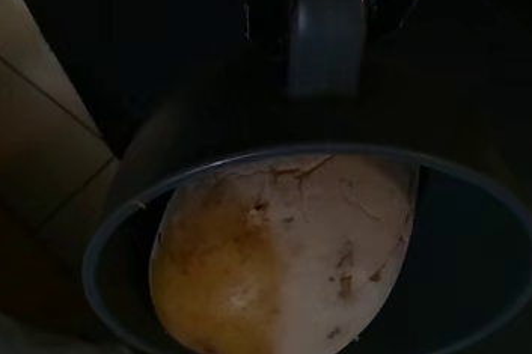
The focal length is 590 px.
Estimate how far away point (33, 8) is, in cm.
70.7
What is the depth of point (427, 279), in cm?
14.6
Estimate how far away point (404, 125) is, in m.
0.09
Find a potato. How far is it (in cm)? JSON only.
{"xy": [279, 253], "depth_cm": 10.7}
